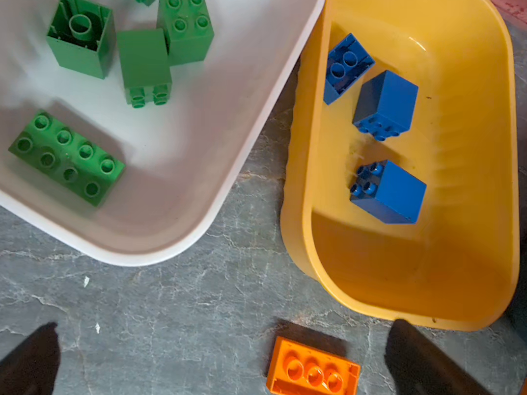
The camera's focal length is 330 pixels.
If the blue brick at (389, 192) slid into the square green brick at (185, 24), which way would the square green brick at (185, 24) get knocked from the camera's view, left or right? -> left
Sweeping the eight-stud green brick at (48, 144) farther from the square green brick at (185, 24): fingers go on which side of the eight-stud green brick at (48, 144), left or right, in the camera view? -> right
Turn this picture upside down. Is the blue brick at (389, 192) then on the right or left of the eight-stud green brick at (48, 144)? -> left
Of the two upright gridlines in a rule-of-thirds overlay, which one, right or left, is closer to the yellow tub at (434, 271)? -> right
